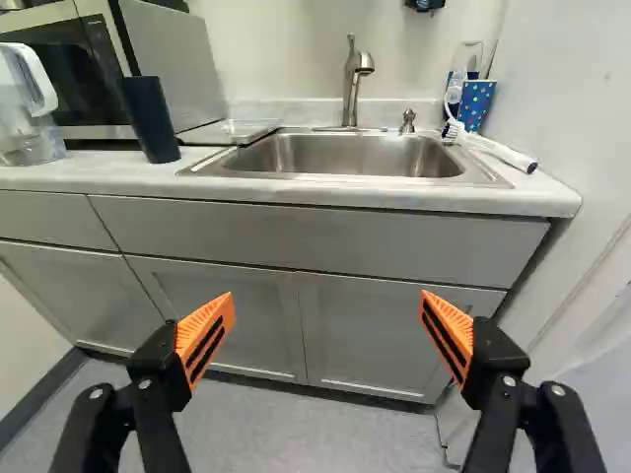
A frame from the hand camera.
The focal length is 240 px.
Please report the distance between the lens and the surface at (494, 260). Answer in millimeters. Approximately 441 millimeters.
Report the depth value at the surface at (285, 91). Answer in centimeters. 87.7 centimeters from the camera.
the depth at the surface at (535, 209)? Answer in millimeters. It's 373 millimeters away.
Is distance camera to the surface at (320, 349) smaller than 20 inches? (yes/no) no
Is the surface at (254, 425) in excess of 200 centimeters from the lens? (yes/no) no
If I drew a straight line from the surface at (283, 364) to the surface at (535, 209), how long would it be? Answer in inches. 31.3 inches or so.
